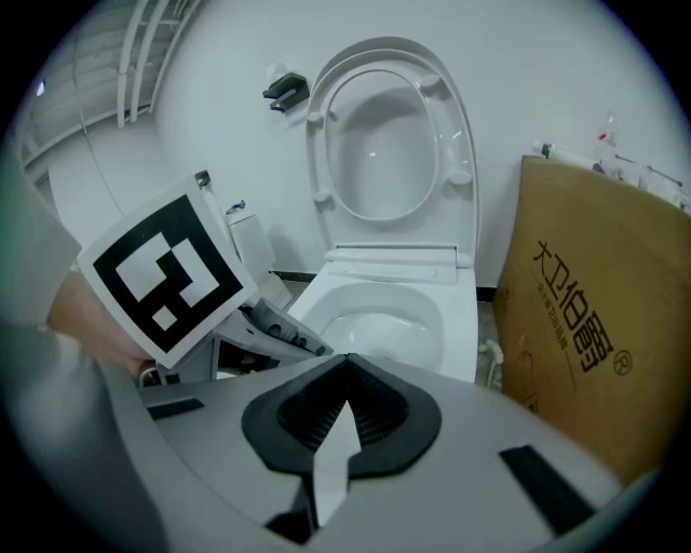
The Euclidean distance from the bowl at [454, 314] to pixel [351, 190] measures 36 centimetres.
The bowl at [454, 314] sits 24 centimetres from the camera.
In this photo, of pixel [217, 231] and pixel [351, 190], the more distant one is pixel [351, 190].
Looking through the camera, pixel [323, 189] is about 38 centimetres away.
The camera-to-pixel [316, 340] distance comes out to 16 centimetres.
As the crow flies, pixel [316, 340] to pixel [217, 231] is 14 centimetres.
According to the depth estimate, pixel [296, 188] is 77 centimetres from the camera.
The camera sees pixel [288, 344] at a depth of 14 centimetres.
